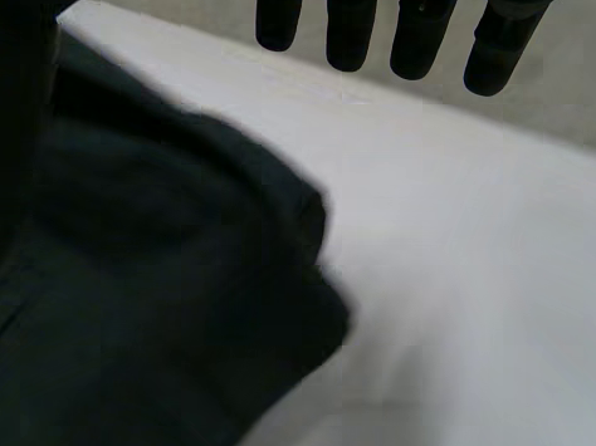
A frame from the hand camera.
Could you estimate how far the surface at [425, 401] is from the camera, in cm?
about 25.7 cm

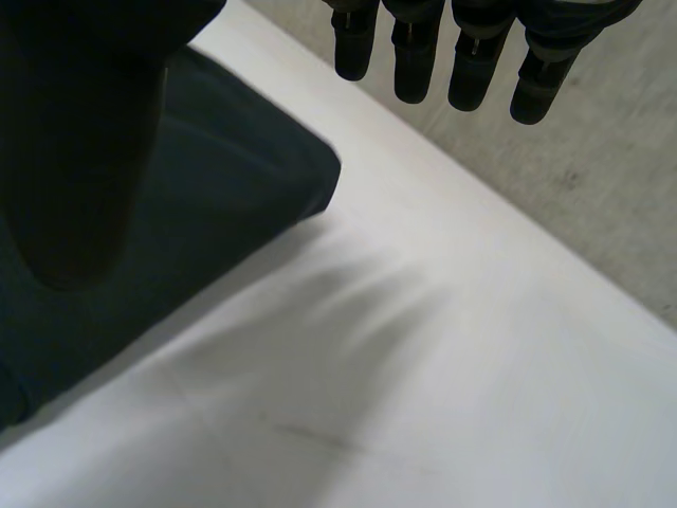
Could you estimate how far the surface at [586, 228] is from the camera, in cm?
about 54.8 cm

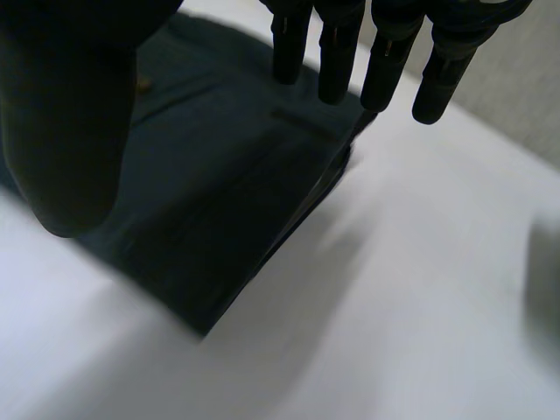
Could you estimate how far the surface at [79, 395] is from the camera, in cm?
about 12.4 cm

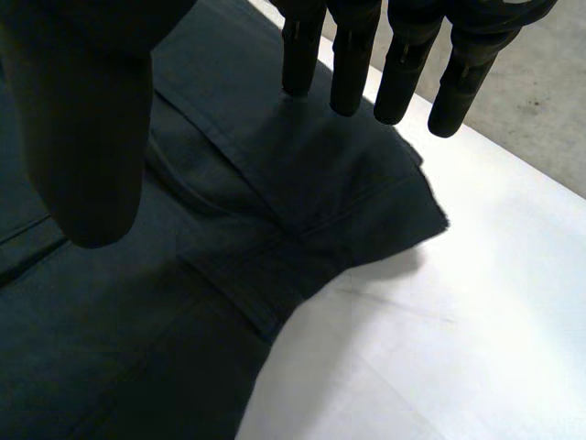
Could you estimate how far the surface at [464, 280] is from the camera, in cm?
about 25.9 cm

